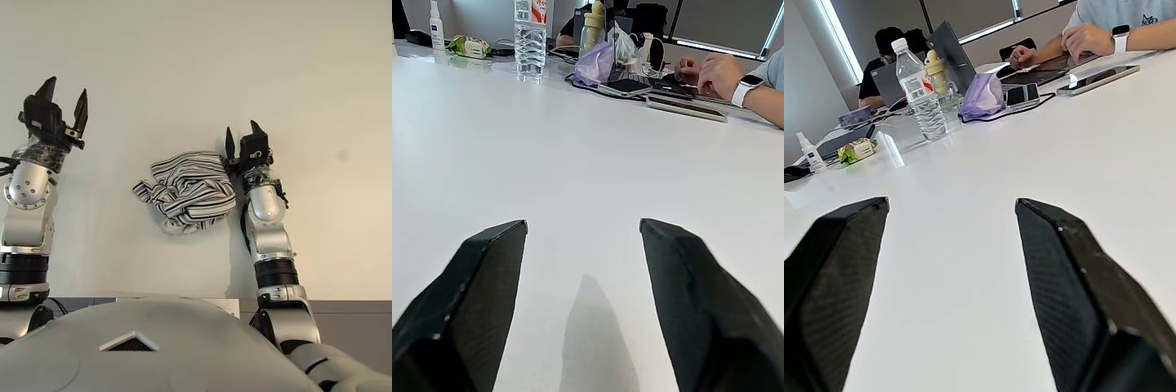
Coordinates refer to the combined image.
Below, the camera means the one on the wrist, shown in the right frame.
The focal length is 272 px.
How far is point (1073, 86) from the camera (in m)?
0.623
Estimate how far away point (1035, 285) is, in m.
0.083
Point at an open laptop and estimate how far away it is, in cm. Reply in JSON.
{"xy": [949, 48], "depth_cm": 81.6}
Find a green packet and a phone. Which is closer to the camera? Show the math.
Green packet: at (857, 149), depth ≈ 72.1 cm
Phone: at (1101, 80), depth ≈ 58.5 cm
Compare the depths: 58.5 < 72.1
Closer: phone
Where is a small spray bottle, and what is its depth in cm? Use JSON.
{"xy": [810, 153], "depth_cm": 74.3}
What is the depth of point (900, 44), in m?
0.585
